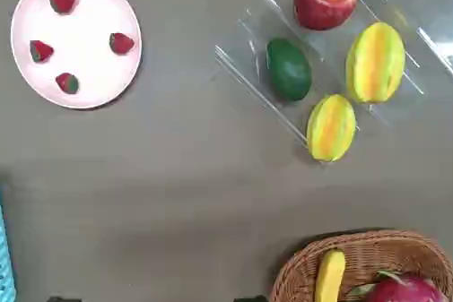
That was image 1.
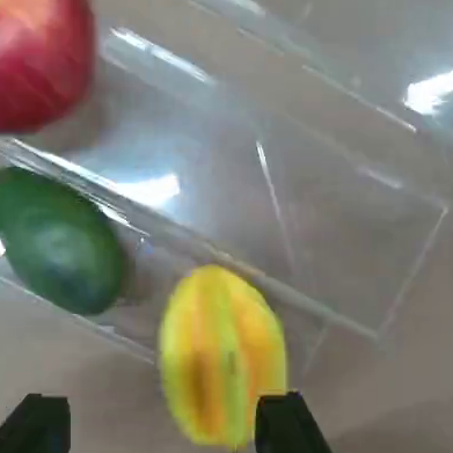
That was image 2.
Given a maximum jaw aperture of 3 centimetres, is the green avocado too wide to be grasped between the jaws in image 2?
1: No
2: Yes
2: Yes
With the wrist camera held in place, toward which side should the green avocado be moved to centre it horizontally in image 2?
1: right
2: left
1: right
